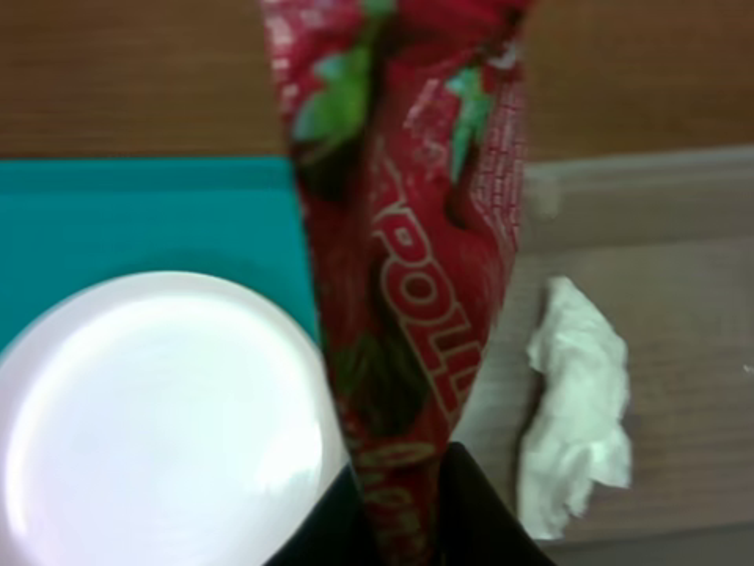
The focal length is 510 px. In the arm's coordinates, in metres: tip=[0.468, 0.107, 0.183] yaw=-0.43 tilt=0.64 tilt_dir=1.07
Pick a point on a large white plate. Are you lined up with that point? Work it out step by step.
Large white plate: pixel (151, 455)
Where the gripper would land, going straight down: (409, 468)
Offset right in the picture ≈ -0.126 m
Offset up in the picture ≈ -0.020 m (as if seen from straight overhead; perspective puts the point's pixel above the landing spot)
Picture right, in the arm's axes = (cos(yaw), sin(yaw)) = (cos(-0.43), sin(-0.43)) = (0.909, -0.417)
Picture up, in the arm's axes = (-sin(yaw), cos(yaw)) = (0.417, 0.909)
Move = offset right * picture right + offset up * picture up = -0.126 * (0.909, -0.417) + (-0.020) * (0.417, 0.909) = (-0.123, 0.034) m
Target = tip + move = (0.468, 0.107) + (-0.123, 0.034) = (0.345, 0.141) m
Length of the move = sqrt((-0.123)^2 + 0.034^2) = 0.128 m
Lined up (within 0.02 m)? 0.128 >= 0.02, so no
